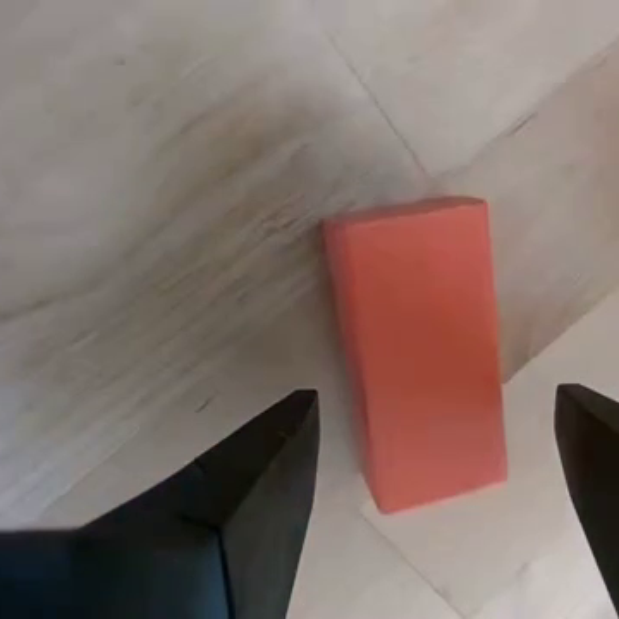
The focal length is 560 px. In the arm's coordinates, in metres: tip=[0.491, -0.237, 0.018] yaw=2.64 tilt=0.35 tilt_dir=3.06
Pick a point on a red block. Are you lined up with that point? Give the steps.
Red block: pixel (416, 351)
Spot straight below the gripper: (429, 406)
Offset right in the image: about -0.004 m
Offset up in the image: about 0.011 m
Image right, in the arm's axes = (cos(yaw), sin(yaw)) = (cos(2.64), sin(2.64)) = (-0.877, 0.481)
Image up, in the arm's axes = (-sin(yaw), cos(yaw)) = (-0.481, -0.877)
Move = offset right * image right + offset up * image up = -0.004 * (-0.877, 0.481) + 0.011 * (-0.481, -0.877) = (-0.002, -0.012) m
Target = tip + move = (0.491, -0.237) + (-0.002, -0.012) = (0.489, -0.249) m
Distance to move = sqrt((-0.002)^2 + (-0.012)^2) = 0.012 m
Lined up (within 0.02 m)? 0.012 < 0.02, so yes
